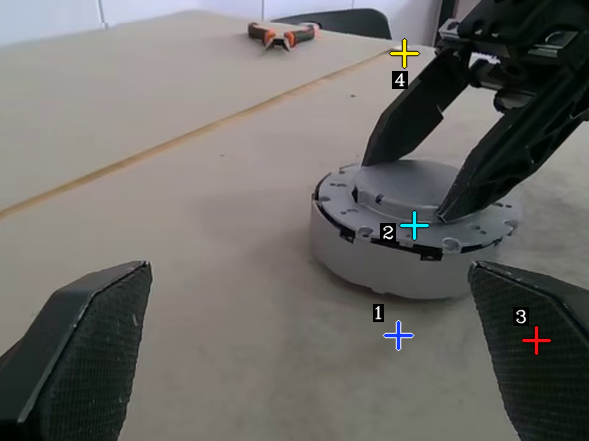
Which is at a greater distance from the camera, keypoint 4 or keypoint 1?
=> Keypoint 4
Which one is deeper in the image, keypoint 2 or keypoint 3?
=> Keypoint 2
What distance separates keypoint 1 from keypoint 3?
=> 126mm
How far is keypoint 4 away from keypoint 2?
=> 496mm
